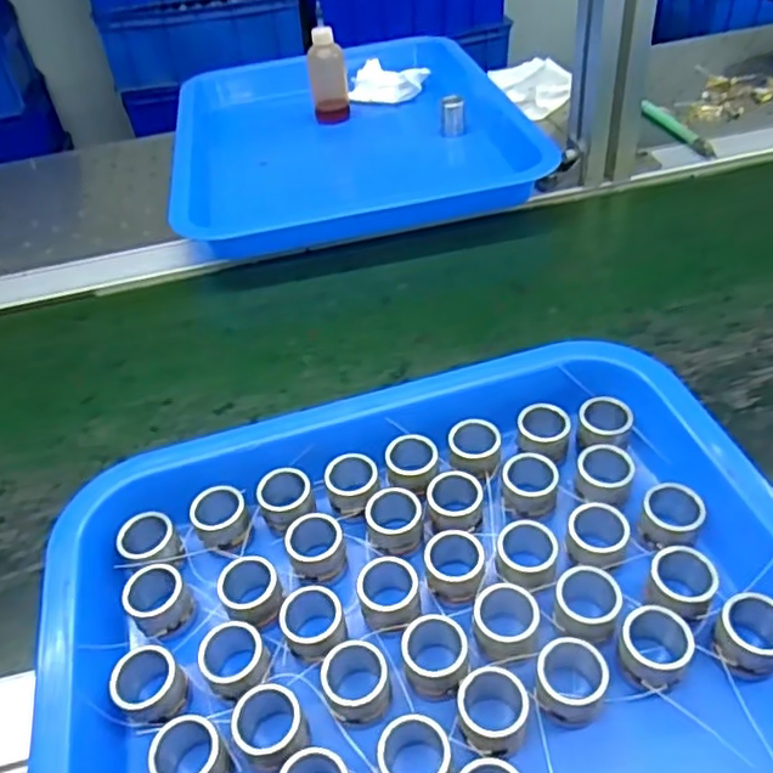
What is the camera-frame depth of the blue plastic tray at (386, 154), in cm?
66.9
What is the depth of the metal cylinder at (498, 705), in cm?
25.4
